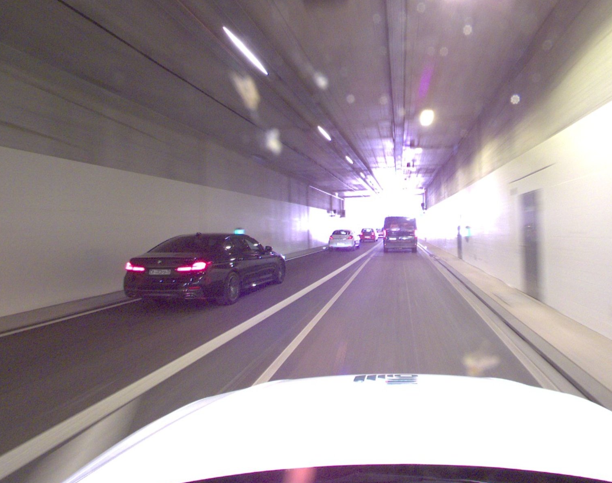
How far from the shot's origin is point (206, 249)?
8187 millimetres

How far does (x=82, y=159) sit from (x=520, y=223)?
993 centimetres

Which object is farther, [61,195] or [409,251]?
[409,251]

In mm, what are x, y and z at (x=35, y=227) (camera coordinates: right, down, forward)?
(-5110, -294, 8824)

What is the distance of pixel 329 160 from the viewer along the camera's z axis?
20465mm

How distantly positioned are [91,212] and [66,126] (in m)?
1.91

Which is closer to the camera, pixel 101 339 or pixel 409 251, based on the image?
pixel 101 339

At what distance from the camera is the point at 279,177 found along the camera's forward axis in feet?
73.8

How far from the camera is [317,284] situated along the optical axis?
11.1 meters

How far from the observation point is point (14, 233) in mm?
8441

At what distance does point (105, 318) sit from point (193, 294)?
6.38 feet

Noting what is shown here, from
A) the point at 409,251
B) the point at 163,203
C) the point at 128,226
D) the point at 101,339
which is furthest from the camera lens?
the point at 409,251

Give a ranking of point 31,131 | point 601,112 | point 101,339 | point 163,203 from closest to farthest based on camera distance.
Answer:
point 601,112, point 101,339, point 31,131, point 163,203

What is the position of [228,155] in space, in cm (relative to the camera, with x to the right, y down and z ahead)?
(-296, -344, 1666)

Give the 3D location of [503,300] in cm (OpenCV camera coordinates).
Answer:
(400, 120, 743)

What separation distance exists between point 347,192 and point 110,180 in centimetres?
3027

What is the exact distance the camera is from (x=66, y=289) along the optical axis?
373 inches

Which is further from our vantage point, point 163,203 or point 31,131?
point 163,203

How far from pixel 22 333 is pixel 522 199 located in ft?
30.4

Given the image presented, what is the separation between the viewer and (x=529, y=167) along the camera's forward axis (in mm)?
7272

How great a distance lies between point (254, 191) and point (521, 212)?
13205 mm

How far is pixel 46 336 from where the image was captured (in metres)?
7.01

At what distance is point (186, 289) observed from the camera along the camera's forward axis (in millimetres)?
7258
